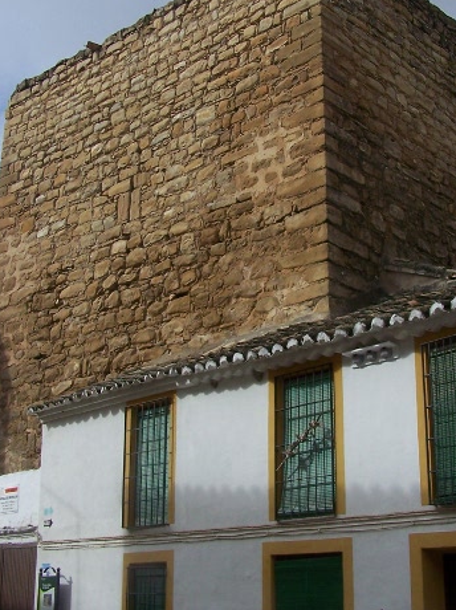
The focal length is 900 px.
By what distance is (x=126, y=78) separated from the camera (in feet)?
43.1

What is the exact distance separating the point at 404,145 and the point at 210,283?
3061 millimetres

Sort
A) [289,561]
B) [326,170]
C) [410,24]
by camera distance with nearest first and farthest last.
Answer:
[289,561] < [326,170] < [410,24]

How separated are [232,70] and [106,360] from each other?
4106 millimetres

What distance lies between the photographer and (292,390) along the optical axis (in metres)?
8.26

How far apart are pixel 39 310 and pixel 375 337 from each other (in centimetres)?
697

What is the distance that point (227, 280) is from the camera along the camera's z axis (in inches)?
426

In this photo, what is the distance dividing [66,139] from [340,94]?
4948mm

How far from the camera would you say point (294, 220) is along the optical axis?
10194mm

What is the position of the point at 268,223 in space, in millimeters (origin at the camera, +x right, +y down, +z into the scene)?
(474, -952, 10519)

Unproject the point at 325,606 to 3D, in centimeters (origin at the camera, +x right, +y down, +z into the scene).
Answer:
(81, 252, 740)

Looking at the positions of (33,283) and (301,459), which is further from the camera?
(33,283)

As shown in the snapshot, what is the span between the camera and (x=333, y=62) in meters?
10.7

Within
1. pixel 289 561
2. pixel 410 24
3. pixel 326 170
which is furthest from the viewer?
pixel 410 24

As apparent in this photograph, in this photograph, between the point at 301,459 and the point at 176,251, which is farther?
the point at 176,251

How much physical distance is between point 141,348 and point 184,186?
2172 mm

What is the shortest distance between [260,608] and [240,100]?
6313 millimetres

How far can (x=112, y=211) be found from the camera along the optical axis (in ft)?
41.6

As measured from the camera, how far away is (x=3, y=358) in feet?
44.5

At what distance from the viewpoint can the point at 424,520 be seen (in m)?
6.83

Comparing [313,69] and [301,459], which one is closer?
[301,459]

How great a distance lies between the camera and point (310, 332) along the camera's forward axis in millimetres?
7793

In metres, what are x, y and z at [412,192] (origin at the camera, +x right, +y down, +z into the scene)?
(2.33, -1.41, 11.28)
